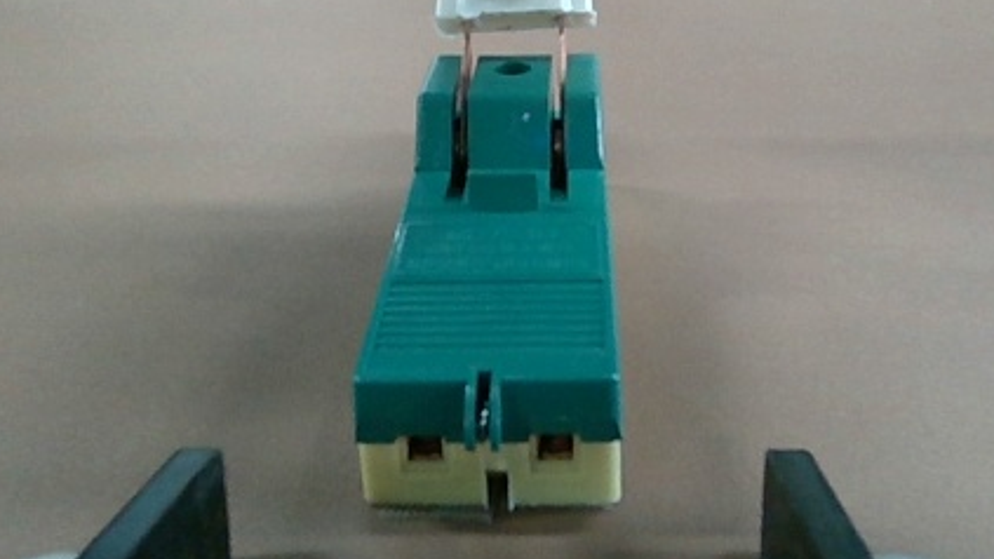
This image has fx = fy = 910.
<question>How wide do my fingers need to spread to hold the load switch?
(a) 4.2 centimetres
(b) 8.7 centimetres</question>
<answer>(a) 4.2 centimetres</answer>
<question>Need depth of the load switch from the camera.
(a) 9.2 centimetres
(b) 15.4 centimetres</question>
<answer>(b) 15.4 centimetres</answer>
